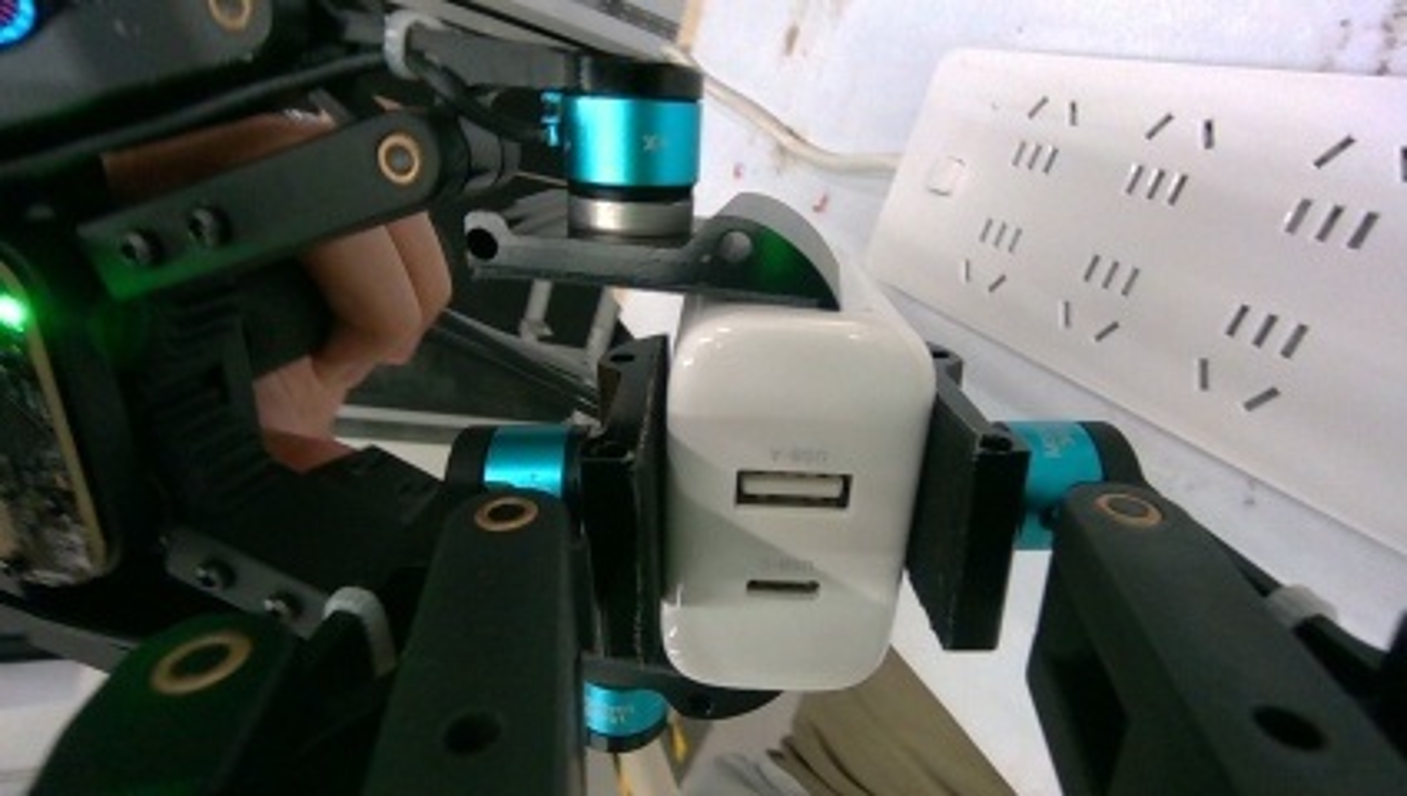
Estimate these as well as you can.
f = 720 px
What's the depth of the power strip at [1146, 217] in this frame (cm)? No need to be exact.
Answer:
About 19 centimeters.
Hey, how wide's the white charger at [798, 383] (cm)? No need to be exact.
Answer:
Just about 3 centimeters.
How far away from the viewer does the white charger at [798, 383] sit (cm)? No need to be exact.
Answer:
Approximately 9 centimeters.
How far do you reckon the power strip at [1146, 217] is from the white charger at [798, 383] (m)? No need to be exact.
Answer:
I'd say 0.15 meters.
